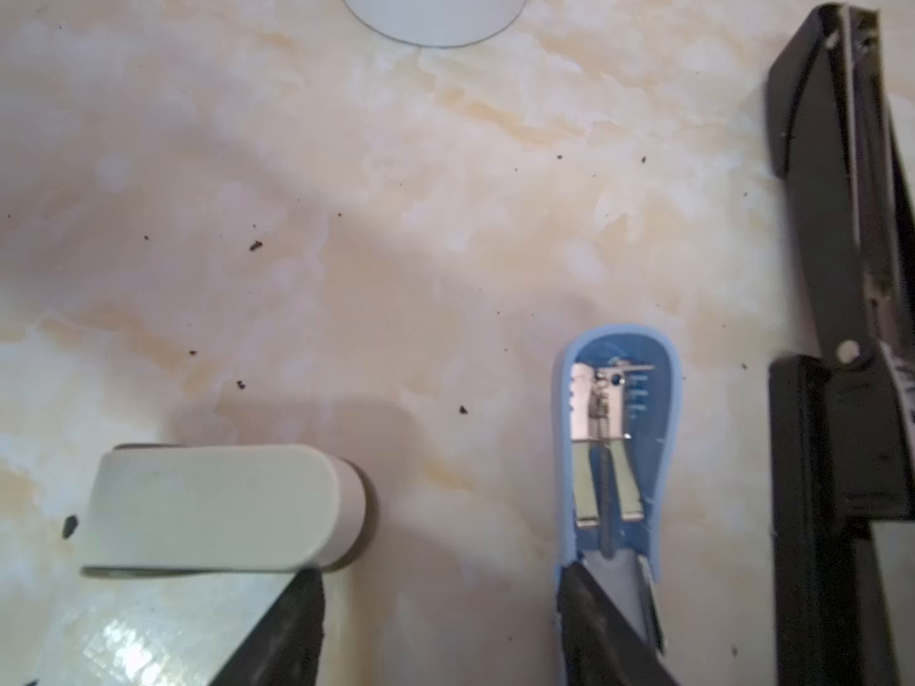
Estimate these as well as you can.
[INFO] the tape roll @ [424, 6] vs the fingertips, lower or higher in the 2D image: Higher.
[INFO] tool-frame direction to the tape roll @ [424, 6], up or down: Up.
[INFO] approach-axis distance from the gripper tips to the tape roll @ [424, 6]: 148mm.
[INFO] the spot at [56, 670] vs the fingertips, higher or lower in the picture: Lower.
